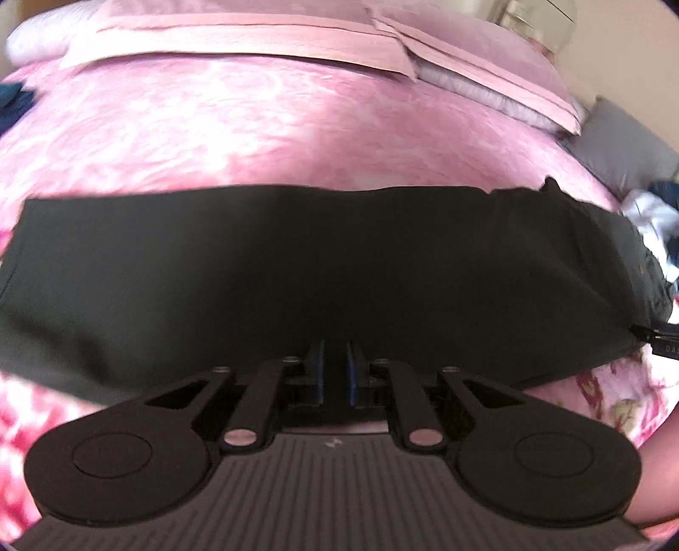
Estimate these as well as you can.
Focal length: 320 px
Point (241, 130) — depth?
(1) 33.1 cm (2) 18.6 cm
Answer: (1)
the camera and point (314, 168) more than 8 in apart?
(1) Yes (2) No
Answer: (1)
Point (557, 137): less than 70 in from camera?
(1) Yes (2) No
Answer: (1)
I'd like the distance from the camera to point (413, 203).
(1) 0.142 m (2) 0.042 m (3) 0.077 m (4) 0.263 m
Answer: (4)
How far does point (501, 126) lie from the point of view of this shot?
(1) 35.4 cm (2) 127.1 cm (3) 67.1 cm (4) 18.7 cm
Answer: (3)
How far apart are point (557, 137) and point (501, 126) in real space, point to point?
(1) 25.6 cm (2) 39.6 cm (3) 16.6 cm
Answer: (2)
